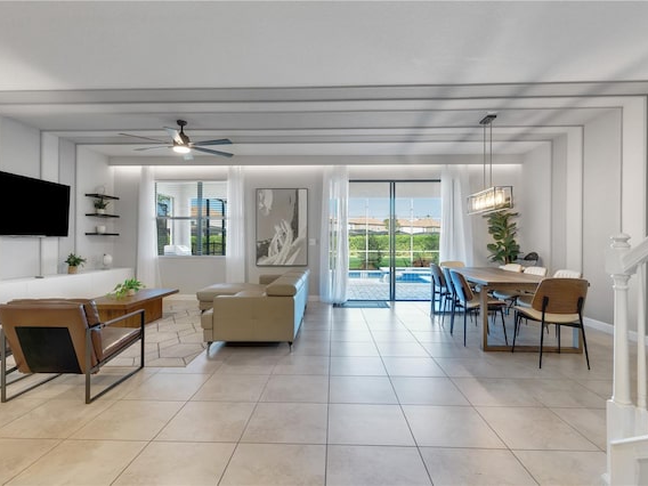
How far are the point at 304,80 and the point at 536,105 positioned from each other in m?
2.96

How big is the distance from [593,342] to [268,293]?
397cm

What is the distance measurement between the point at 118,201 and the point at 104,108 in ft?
10.2

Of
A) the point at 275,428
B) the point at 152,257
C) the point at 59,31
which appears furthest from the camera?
the point at 152,257

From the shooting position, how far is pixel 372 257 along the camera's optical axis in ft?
22.8

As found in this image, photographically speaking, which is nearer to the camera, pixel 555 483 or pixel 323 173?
pixel 555 483

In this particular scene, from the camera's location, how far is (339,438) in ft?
6.47

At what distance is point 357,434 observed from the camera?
202 centimetres

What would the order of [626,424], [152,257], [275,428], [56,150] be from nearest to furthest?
[626,424]
[275,428]
[56,150]
[152,257]

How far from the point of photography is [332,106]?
409 centimetres

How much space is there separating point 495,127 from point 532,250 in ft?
8.52

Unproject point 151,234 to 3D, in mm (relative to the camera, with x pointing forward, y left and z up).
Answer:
(6661, 3589, 180)

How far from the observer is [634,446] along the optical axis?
46.9 inches

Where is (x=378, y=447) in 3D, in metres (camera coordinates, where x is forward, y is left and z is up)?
(1.89, -0.32, -1.20)

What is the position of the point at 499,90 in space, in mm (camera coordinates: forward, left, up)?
(3664, -1988, 1732)

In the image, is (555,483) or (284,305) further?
(284,305)

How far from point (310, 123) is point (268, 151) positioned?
5.63 feet

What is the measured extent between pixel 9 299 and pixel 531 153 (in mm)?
8613

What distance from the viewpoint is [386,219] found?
6857 millimetres

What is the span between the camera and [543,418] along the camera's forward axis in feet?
7.28

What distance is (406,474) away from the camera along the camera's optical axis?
1675 millimetres

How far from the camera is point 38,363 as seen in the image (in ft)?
7.77

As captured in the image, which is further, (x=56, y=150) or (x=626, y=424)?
(x=56, y=150)
